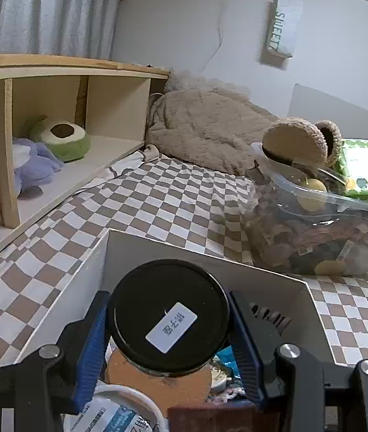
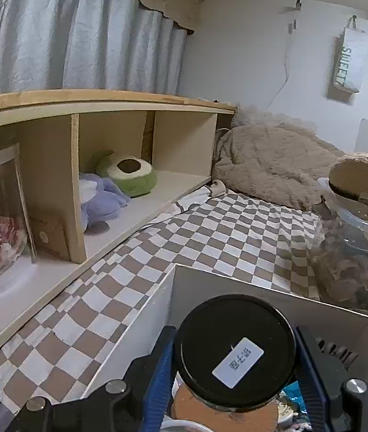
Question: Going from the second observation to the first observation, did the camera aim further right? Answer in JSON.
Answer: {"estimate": "yes"}

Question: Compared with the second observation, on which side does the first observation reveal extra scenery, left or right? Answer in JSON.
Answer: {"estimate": "right"}

